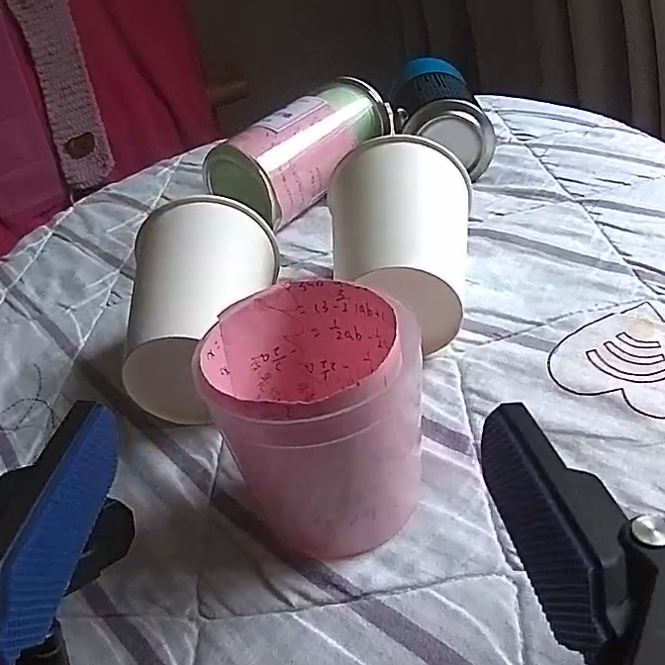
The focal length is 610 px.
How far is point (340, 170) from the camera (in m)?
0.292
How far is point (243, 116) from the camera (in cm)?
147.3
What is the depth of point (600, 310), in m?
0.241
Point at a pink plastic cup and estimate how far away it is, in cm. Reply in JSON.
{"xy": [305, 374], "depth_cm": 20.7}
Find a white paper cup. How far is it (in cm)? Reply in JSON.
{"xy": [206, 253], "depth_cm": 26.0}
